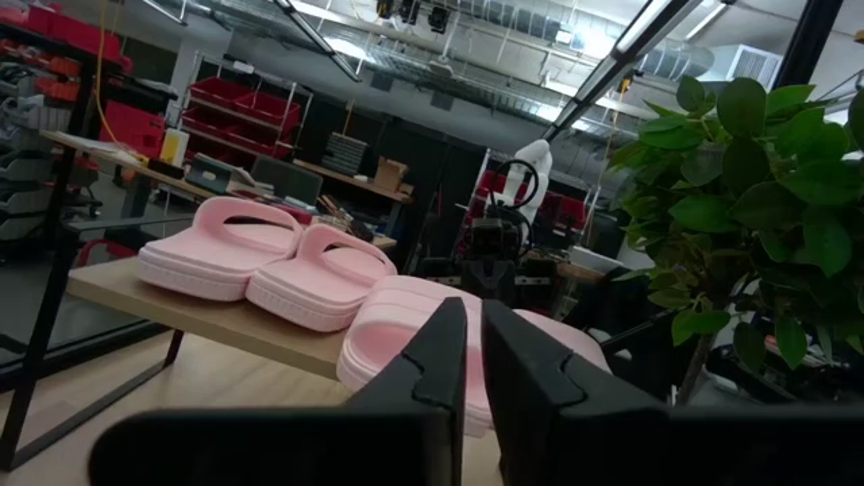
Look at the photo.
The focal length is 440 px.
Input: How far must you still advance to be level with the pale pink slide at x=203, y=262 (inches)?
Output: 8
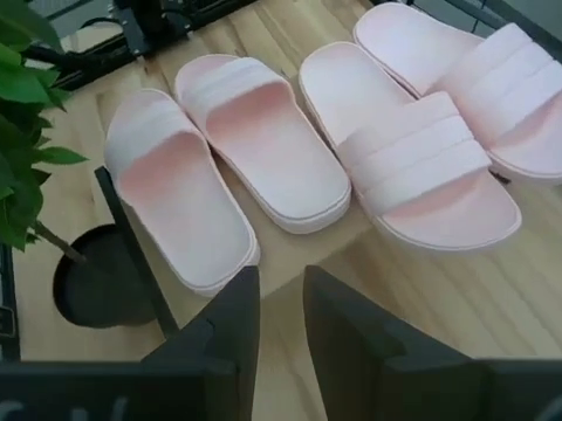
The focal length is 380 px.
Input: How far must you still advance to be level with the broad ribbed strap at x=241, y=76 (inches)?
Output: 11
